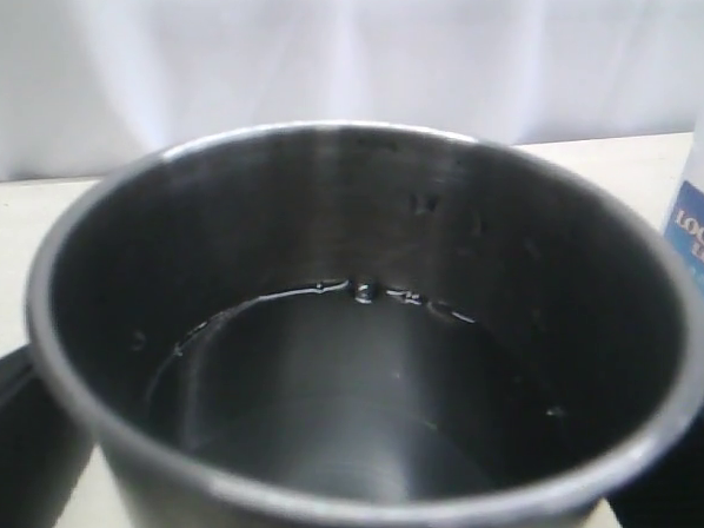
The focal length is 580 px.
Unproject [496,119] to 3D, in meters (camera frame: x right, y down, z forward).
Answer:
(0.120, -0.120, 0.479)

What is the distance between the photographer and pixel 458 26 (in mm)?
423

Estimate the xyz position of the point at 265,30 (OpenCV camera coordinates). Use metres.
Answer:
(-0.058, -0.156, 0.382)

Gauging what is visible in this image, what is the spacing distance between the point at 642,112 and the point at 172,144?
408mm

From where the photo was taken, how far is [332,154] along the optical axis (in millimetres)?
120

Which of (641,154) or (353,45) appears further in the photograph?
(641,154)

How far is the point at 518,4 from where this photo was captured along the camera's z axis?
427mm

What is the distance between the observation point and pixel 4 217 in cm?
35.1

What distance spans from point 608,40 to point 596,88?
1.60 inches

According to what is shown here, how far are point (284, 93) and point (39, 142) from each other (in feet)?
0.538

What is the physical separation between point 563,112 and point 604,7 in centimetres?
8.6

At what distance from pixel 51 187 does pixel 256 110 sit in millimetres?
146

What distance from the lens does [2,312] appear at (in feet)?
0.927

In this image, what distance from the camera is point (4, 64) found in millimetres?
343

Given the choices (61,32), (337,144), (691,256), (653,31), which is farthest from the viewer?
(653,31)

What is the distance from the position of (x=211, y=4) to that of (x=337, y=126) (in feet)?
0.969

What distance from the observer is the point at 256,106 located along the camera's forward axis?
0.411m

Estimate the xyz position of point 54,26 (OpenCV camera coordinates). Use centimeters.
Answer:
(-17.6, -14.0, 34.0)

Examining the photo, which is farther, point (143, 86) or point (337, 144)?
point (143, 86)

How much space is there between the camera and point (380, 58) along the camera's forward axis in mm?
419

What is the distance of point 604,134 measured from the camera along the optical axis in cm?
52.7

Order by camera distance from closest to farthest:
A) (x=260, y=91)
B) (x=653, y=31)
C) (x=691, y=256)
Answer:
(x=691, y=256) → (x=260, y=91) → (x=653, y=31)

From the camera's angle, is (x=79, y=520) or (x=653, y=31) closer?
(x=79, y=520)
